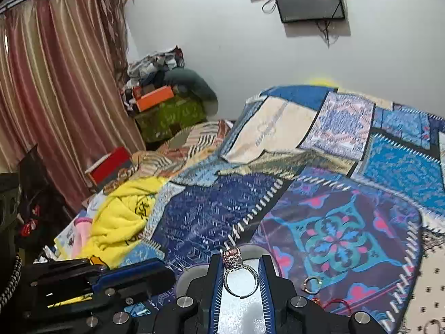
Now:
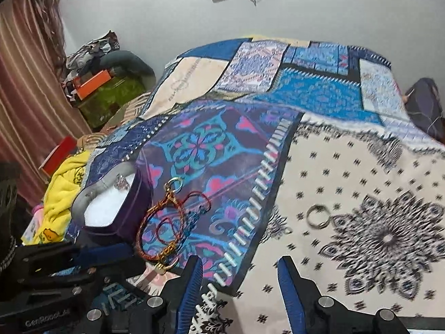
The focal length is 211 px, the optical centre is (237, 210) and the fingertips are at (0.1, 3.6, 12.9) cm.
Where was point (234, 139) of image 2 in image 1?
[376, 243]
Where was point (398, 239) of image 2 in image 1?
out of view
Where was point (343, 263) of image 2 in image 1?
out of view
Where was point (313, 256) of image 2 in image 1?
out of view
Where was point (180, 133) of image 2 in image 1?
[310, 216]
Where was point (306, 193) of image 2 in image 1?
[427, 308]
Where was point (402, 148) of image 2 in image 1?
out of view
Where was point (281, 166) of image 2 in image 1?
[414, 281]
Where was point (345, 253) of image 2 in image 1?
out of view
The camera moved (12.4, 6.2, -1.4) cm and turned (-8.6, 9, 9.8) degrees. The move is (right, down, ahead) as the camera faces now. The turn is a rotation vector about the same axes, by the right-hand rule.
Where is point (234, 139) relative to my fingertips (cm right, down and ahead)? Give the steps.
In image 1: (376, 243)
Lens distortion: too large to triangulate
Estimated depth ≈ 22.9 cm
Right of the camera ≈ -0.3 cm
Down from the camera ≈ -8.0 cm
Offset = (right, down, depth) - fingertips = (-0.3, -8.0, 22.9) - (0.1, 3.6, 12.9) = (-0.4, -11.6, 10.0) cm
If I closed now, would that point be between the fingertips? no
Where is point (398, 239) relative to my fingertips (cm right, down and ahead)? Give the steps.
In image 1: out of view, so can't triangulate
Estimated depth ≈ 11.9 cm
Right of the camera ≈ 11.7 cm
Down from the camera ≈ 2.1 cm
Offset = (right, down, depth) - fingertips = (11.7, 2.1, 11.9) - (0.1, 3.6, 12.9) = (11.6, -1.5, -1.0) cm
If I closed now, would that point be between the fingertips? no
